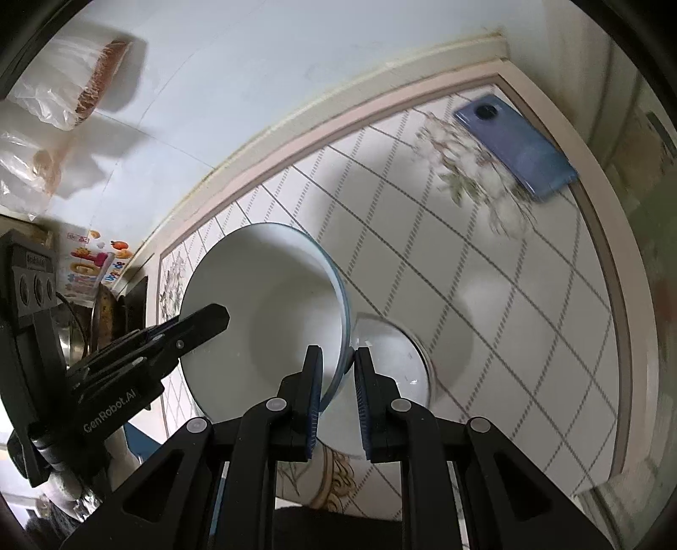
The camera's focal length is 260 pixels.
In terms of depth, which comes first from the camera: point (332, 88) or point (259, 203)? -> point (332, 88)
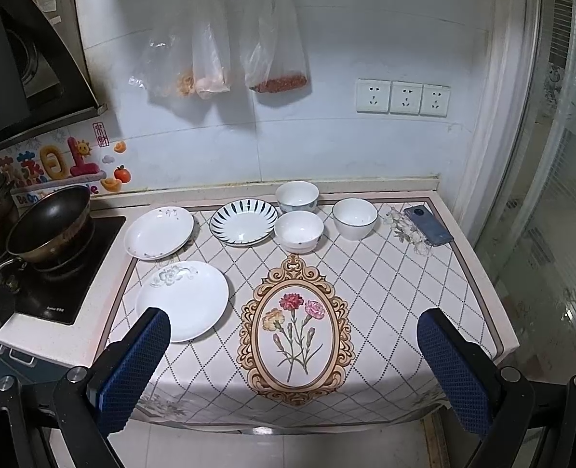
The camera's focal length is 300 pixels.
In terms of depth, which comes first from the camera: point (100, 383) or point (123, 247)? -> point (100, 383)
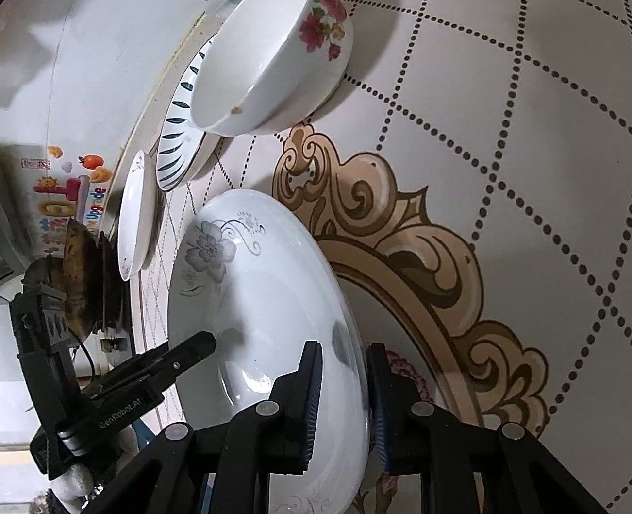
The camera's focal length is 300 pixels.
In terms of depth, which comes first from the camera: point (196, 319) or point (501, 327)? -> point (501, 327)
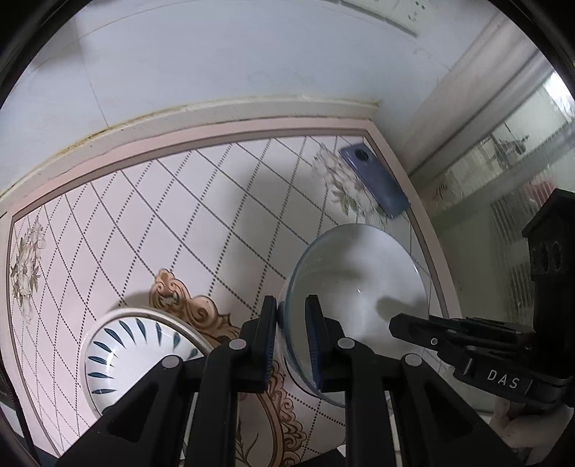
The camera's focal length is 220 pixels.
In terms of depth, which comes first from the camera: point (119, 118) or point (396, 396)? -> point (396, 396)
